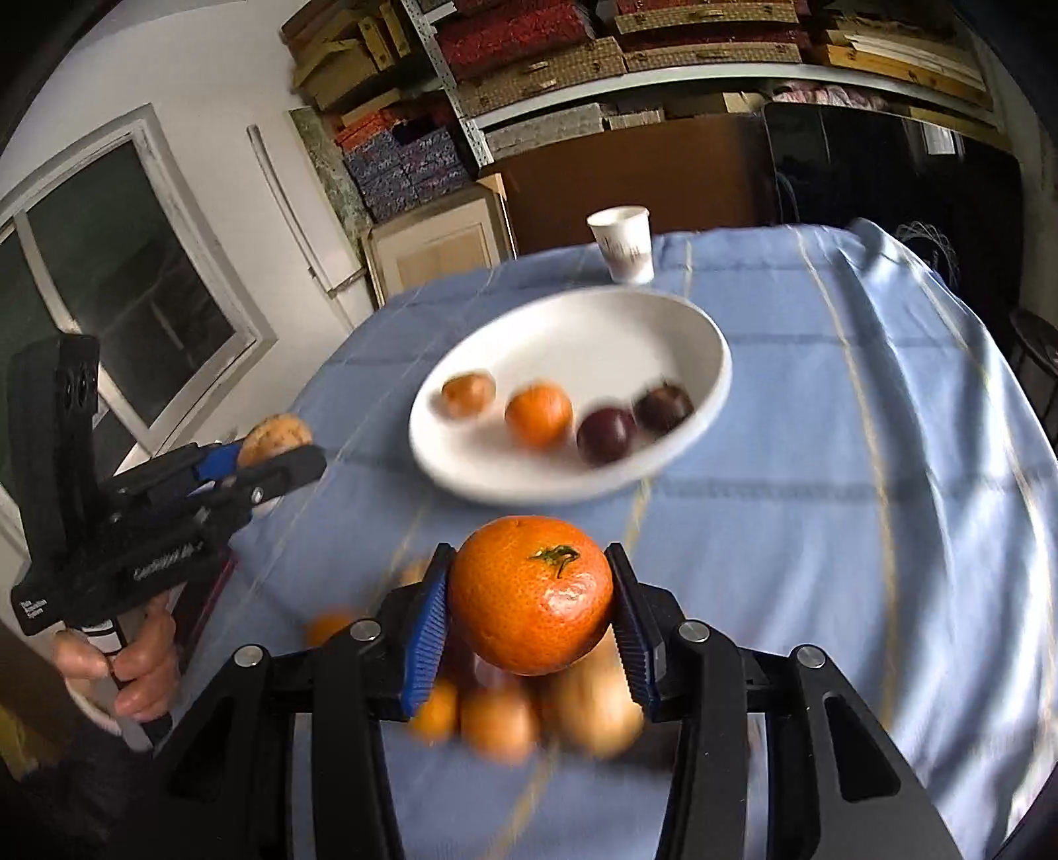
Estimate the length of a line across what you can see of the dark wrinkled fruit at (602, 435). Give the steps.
Actual span ≈ 3.5 cm
Endpoints: (576, 435), (634, 435)
Span in the image = 634 - 576 = 58 px
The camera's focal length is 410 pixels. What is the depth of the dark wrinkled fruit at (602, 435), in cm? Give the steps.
Distance from the camera = focal length · actual span / span in the image = 410 · 3.5 / 58 = 24.7 cm
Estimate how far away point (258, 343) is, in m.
1.219
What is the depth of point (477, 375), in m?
0.327
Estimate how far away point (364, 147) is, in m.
1.207
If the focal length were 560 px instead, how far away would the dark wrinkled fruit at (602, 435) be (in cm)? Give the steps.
Distance from the camera = focal length · actual span / span in the image = 560 · 3.5 / 58 = 33.8 cm
